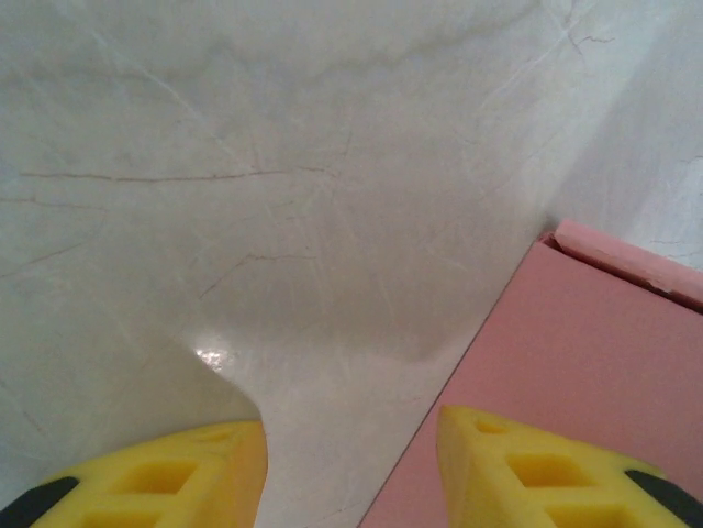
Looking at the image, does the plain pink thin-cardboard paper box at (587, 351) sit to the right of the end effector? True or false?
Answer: True.
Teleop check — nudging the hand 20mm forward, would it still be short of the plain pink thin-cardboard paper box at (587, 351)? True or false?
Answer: False.
